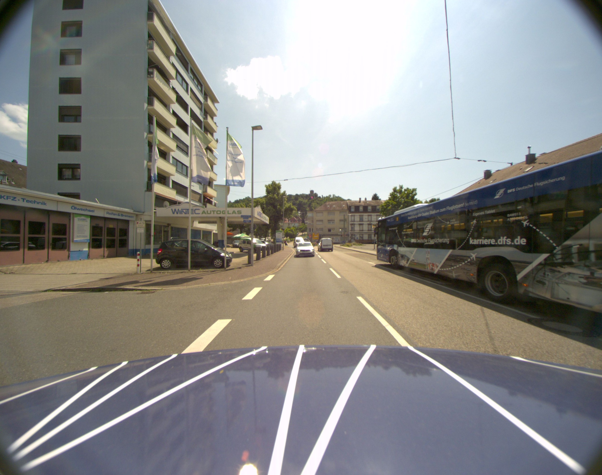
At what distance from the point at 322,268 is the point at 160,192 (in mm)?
18110

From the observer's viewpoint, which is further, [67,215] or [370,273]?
[67,215]

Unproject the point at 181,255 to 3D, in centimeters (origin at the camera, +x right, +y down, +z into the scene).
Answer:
(-634, 85, 1109)

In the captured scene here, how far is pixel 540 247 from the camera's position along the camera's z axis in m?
4.87

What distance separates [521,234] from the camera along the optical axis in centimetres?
494

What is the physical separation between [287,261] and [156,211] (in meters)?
12.8

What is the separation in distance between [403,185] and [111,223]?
145 ft

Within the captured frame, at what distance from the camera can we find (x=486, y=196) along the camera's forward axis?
5316 millimetres

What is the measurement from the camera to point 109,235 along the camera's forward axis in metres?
19.1

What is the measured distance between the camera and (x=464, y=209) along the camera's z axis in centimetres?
602

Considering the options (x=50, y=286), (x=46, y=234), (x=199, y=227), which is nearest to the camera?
(x=50, y=286)

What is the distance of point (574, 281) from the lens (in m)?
3.54

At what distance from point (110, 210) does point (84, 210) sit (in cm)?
173

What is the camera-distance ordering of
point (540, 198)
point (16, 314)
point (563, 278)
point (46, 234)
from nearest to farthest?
point (563, 278) → point (540, 198) → point (16, 314) → point (46, 234)

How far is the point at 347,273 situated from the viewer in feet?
33.9

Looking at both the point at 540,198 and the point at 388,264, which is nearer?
the point at 540,198

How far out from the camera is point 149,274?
10.4 metres

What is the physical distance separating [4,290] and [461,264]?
615 inches

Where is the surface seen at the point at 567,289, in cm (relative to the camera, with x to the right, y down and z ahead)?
(454, 84, 362)

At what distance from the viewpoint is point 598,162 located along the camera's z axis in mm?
3282

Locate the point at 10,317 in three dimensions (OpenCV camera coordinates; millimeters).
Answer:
(-6651, 1765, 4821)

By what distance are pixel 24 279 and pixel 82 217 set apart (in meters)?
6.82

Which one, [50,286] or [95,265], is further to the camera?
[95,265]
